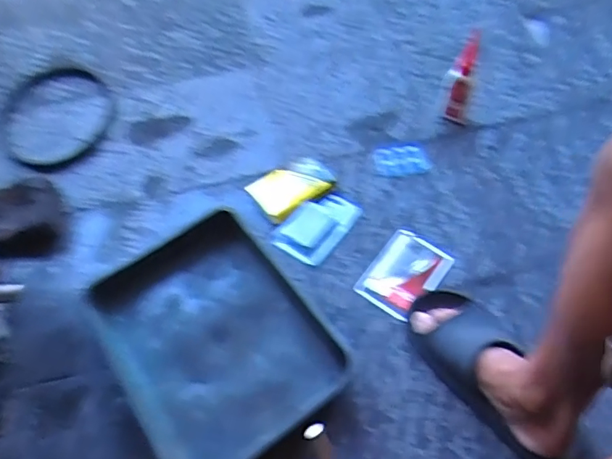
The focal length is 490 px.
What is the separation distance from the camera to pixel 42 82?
41.54 inches

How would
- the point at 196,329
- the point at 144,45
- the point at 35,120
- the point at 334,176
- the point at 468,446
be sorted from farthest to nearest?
the point at 144,45
the point at 35,120
the point at 334,176
the point at 196,329
the point at 468,446

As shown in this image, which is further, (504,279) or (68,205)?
(68,205)

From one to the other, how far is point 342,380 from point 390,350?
0.293ft

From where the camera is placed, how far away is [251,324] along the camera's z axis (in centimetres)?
72.8

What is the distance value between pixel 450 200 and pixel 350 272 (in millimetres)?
214

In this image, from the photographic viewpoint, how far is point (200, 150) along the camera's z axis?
92.3 cm

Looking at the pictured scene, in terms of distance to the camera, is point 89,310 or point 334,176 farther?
point 334,176

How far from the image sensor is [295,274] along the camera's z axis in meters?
0.778

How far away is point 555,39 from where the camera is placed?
1012 mm

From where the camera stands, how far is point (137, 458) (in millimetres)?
648

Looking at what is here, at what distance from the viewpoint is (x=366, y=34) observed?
1057 mm

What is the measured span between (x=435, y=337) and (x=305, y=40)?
2.355ft

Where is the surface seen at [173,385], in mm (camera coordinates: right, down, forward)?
(-183, 217, 690)

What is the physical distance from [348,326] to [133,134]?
56.2cm

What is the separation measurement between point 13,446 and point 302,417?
1.285 ft

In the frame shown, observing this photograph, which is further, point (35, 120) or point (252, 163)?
point (35, 120)

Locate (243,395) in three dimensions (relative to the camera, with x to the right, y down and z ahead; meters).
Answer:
(-0.085, 0.226, 0.676)

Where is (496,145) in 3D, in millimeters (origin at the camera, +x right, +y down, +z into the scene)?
(343, -152, 882)

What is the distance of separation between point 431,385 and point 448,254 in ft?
0.681

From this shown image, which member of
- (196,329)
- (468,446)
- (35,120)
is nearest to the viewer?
(468,446)

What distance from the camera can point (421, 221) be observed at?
0.808m

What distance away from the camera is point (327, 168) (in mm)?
869
